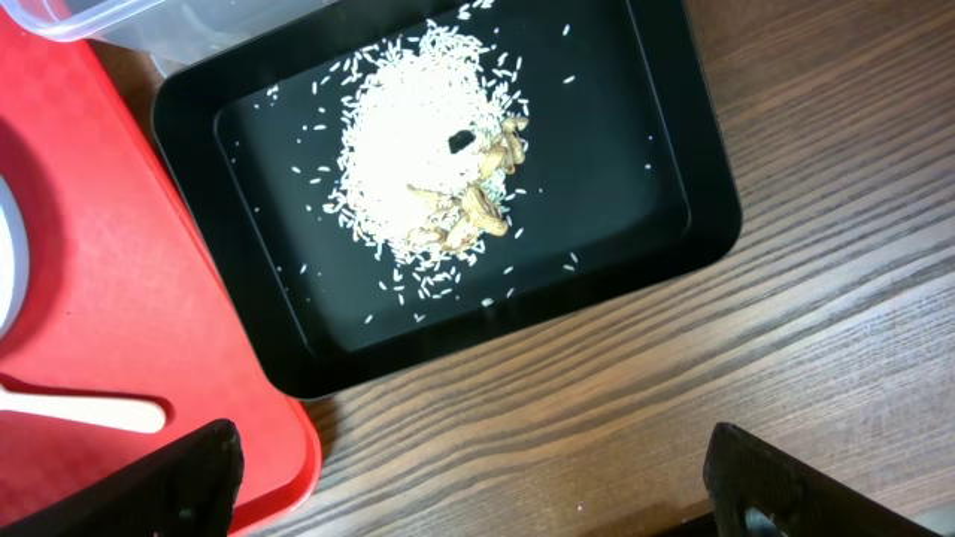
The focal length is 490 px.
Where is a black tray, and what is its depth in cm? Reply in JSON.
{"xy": [645, 218], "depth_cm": 28.2}
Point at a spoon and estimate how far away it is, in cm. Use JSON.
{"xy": [127, 415], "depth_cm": 31.2}
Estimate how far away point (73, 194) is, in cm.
29.4
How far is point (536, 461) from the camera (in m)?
0.31
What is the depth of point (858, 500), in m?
0.06
